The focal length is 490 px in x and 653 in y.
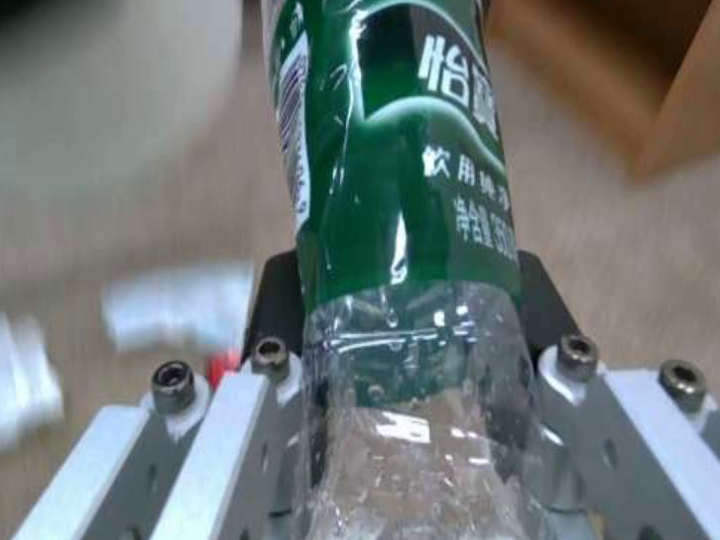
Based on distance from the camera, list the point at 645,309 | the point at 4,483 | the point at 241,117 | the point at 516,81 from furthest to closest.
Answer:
the point at 516,81 > the point at 241,117 > the point at 645,309 > the point at 4,483

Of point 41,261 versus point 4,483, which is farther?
point 41,261

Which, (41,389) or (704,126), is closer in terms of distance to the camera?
(41,389)

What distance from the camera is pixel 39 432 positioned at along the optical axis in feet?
1.479

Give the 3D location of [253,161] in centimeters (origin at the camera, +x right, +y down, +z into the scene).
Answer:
(-15.8, -12.1, 70.7)

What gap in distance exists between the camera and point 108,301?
542mm

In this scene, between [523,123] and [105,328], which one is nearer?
[105,328]

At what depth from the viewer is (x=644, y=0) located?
1.010 m

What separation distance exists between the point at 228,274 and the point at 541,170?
512mm

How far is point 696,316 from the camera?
64.1 cm

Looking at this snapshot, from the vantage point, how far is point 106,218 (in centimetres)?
60.9

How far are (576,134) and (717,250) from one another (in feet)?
0.834

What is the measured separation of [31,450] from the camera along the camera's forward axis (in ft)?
1.447

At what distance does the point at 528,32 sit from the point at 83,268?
0.821 meters

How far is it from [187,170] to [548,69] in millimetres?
660

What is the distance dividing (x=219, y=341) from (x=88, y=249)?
20.5 centimetres

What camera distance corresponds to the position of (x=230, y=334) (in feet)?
1.713

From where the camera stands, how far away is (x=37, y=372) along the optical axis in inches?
18.58

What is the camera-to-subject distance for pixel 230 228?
629mm

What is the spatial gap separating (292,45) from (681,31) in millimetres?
1108

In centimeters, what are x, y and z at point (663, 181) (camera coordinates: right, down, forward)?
(50.5, -11.1, 80.7)

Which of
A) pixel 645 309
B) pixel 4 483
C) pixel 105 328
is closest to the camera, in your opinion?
pixel 4 483

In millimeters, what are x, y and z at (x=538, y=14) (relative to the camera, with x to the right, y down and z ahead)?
(357, -386, 965)
